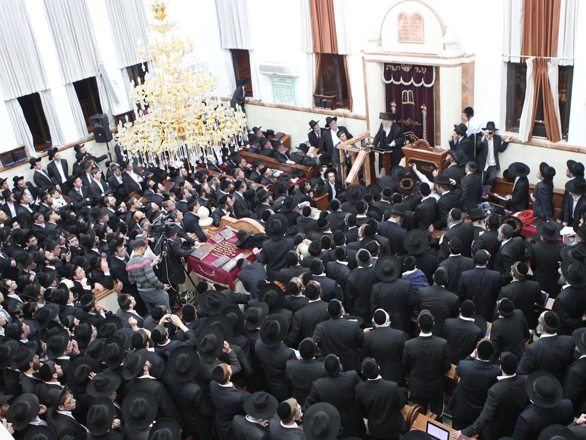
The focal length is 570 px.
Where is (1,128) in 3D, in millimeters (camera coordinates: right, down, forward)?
(-6716, -2098, 13207)

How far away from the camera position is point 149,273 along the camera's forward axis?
27.3ft

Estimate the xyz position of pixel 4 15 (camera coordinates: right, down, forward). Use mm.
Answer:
(-6470, -4580, 12843)

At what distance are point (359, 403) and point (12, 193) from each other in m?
9.72

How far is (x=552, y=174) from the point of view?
29.9ft

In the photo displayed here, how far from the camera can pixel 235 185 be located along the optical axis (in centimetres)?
1124

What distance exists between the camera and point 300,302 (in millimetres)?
6882

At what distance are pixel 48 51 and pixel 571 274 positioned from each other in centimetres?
1261

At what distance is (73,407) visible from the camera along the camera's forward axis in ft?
18.4

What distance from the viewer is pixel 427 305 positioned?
660 centimetres

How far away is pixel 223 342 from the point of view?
5.97 metres

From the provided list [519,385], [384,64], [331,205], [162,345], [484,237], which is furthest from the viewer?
[384,64]

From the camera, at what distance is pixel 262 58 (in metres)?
15.2

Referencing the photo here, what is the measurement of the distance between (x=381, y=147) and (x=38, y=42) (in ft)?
27.8

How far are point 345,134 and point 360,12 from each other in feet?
8.78

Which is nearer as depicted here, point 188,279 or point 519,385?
point 519,385

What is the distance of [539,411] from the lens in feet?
16.0

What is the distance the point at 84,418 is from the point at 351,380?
3.04 metres

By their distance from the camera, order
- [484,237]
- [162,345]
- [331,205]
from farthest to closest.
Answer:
[331,205] → [484,237] → [162,345]

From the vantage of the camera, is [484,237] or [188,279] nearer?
[484,237]

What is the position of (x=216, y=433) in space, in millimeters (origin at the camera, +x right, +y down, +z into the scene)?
(-873, 2426, 6456)

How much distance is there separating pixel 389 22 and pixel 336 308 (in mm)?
7686
